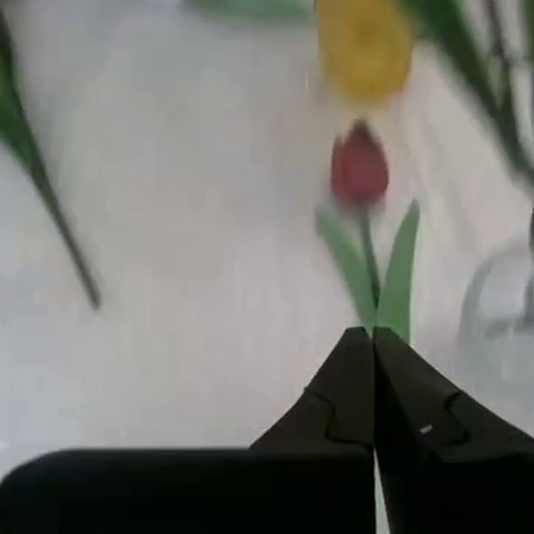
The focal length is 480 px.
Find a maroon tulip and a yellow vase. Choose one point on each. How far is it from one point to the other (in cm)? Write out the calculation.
Maroon tulip: pixel (359, 165), depth ~ 28.2 cm
Yellow vase: pixel (367, 39), depth ~ 28.8 cm
Offset in the image plane ~ 7.8 cm
Depth offset = 28.8 - 28.2 = 0.6 cm
Straight-line distance = sqrt(offset in the image plane**2 + depth offset**2) = sqrt(7.8**2 + 0.6**2) = 7.8 cm
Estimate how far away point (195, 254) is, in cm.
30.2
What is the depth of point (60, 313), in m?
0.294
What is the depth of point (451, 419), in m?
0.065
